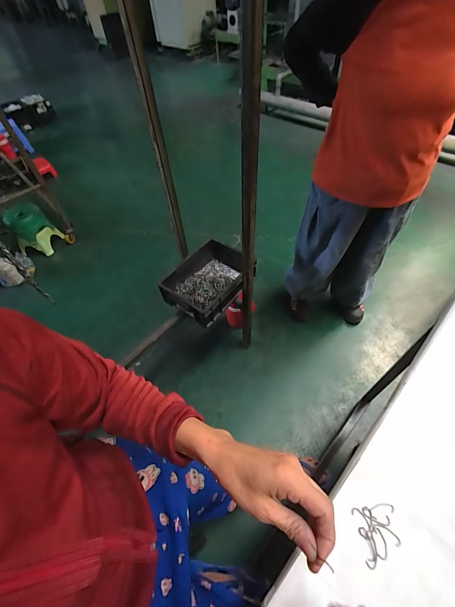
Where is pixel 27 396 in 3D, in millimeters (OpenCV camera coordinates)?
(-165, 76, 233)

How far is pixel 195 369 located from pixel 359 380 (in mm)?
759

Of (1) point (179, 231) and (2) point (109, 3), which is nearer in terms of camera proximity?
(1) point (179, 231)

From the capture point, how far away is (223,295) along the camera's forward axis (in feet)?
3.495

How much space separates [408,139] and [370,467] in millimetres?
775

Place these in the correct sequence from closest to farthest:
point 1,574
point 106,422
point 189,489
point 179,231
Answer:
point 1,574, point 106,422, point 189,489, point 179,231

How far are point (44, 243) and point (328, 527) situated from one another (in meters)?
1.883

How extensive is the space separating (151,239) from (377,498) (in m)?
1.621

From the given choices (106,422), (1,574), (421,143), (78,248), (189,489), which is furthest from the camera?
(78,248)

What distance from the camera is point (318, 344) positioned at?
137.1 cm

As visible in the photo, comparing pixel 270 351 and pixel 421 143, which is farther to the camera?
pixel 270 351

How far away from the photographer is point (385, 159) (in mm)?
766

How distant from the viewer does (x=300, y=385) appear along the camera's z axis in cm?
125.9

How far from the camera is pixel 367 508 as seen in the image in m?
0.381

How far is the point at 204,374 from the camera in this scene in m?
1.350

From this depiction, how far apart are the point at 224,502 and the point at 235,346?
2.638 feet

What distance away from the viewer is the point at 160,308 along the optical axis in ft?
4.978

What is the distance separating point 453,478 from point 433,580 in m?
0.127

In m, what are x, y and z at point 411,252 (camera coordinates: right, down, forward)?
(1.100, -0.304, 1.691)

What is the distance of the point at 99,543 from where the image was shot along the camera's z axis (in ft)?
0.878

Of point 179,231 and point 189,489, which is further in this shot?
point 179,231

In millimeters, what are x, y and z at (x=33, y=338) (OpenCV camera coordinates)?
(-174, 32, 253)

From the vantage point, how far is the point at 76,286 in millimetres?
1595
